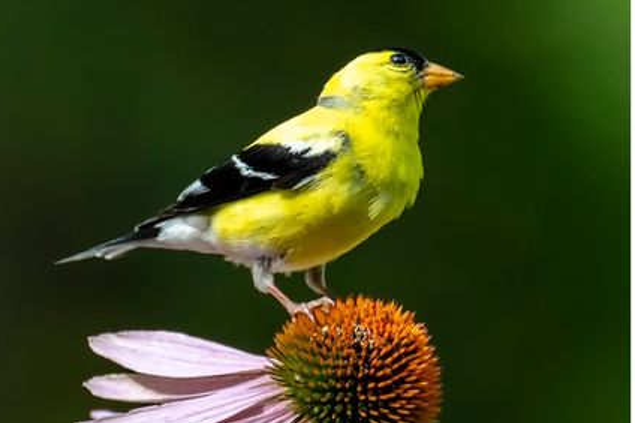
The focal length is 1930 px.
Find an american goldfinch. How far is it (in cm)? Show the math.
Location: (307, 177)
Opposite edges: (62, 261), (457, 78)
Apparent size = sqrt((457 - 62)^2 + (261 - 78)^2) = 435 px
Real size: about 12.5 cm
Depth = focal length * real size / apparent size = 1930 * 12.5 / 435 = 55.5 cm
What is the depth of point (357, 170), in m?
0.54
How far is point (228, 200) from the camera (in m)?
0.56
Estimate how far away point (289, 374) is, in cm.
52.4
